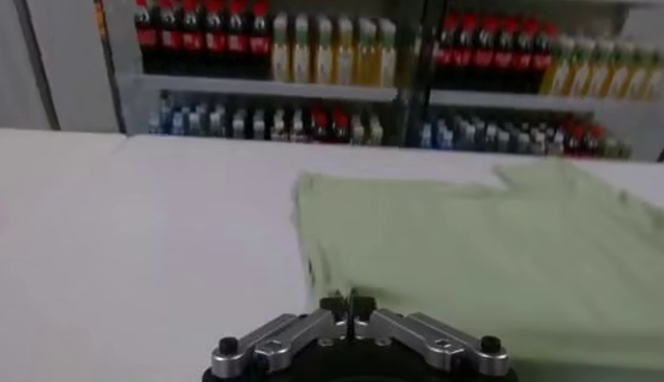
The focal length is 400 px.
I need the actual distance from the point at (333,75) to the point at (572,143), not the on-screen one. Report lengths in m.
It comes to 0.94 m.

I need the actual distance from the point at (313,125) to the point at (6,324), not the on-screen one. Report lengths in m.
It comes to 1.18 m.

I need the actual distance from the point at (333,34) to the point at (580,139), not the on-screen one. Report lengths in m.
It comes to 1.01 m.

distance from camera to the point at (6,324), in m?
0.33 m from the camera.

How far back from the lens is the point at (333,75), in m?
That's 1.37 m.

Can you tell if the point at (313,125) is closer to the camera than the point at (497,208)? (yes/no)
no

